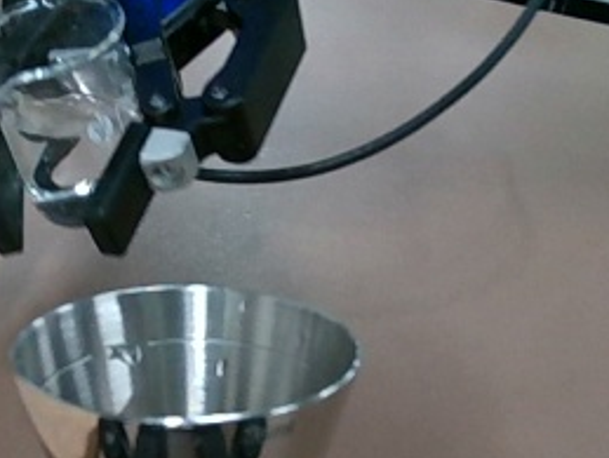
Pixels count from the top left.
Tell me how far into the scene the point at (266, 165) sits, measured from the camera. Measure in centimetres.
Somewhere near 56.6 cm.

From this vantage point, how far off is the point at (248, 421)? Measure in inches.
It's 4.2 in away.

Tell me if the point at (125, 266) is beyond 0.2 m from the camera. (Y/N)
Y

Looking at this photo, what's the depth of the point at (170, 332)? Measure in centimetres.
About 14.2 cm from the camera.

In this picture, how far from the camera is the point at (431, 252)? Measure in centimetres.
Approximately 50.2 cm.

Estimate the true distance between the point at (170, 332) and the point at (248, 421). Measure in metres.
It's about 0.040 m.

